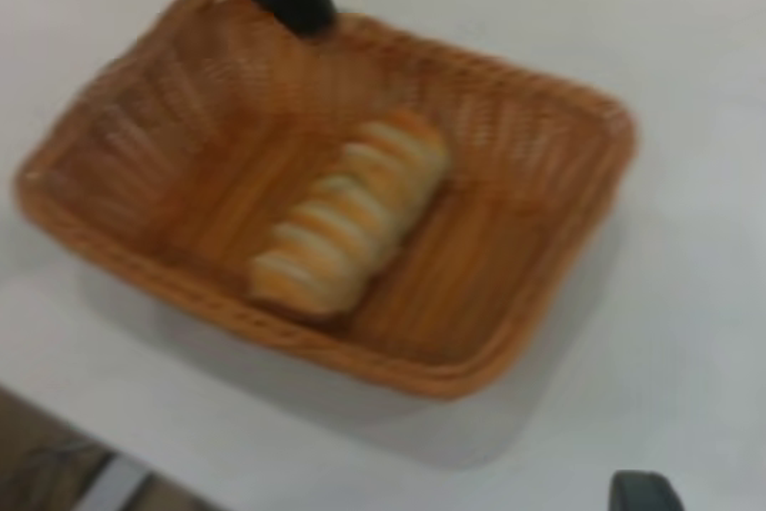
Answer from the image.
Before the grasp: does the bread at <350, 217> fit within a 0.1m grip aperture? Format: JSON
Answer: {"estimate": true}
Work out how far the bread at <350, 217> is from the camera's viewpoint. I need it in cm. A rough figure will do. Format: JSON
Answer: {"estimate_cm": 47}
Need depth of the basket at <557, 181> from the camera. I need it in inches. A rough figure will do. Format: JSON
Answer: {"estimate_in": 20}
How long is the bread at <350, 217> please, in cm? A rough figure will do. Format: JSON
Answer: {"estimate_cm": 13}
